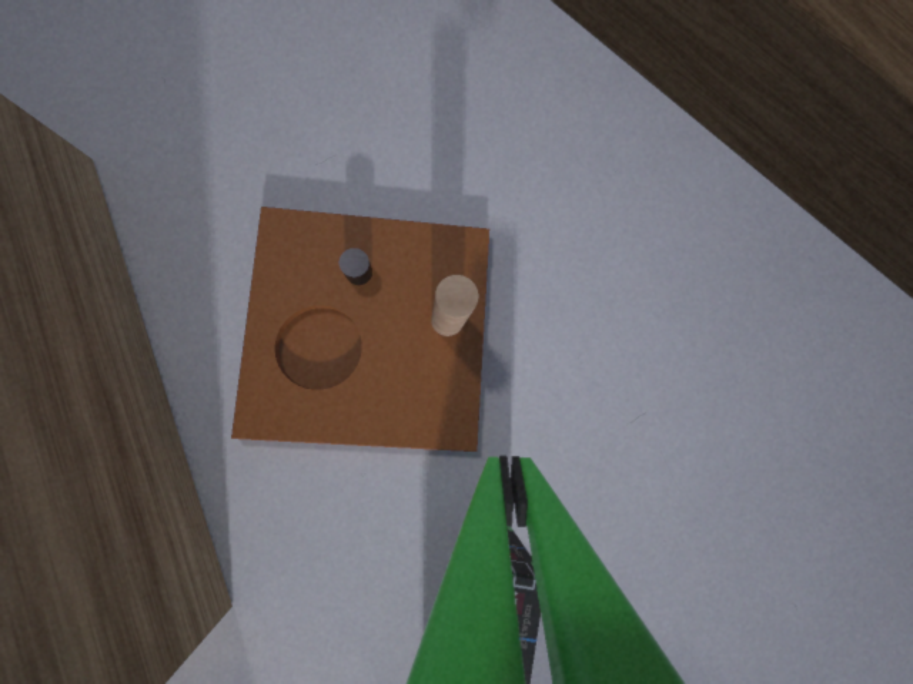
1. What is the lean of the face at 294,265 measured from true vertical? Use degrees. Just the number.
90
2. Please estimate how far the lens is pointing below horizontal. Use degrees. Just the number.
81
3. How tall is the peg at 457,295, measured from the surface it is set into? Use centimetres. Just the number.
5
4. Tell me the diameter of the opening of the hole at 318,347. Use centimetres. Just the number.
4
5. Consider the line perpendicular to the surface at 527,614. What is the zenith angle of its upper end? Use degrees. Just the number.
0
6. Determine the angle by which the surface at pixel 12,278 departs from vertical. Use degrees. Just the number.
0
